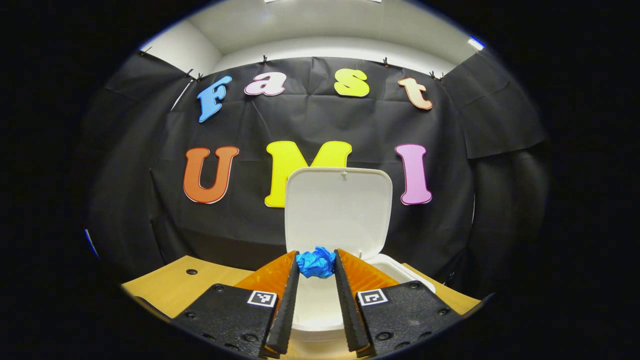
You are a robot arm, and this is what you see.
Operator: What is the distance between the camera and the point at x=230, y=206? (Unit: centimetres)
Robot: 56.4 centimetres
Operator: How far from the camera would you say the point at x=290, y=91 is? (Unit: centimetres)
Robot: 63.3 centimetres
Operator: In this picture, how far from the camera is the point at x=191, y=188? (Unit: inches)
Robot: 21.6 inches
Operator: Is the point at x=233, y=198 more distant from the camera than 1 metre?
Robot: no
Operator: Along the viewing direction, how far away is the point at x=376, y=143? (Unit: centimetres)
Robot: 60.5 centimetres
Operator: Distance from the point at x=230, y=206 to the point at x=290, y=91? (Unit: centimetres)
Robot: 63.8 centimetres
